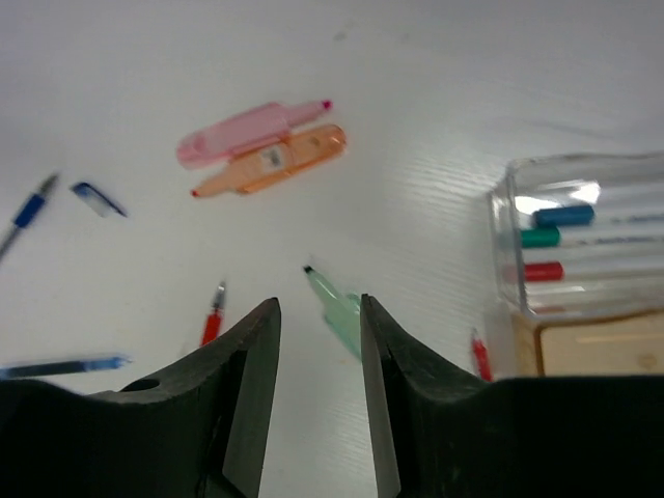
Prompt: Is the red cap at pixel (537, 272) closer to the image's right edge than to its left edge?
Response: Yes

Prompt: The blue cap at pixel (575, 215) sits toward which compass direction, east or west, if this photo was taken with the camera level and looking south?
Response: West

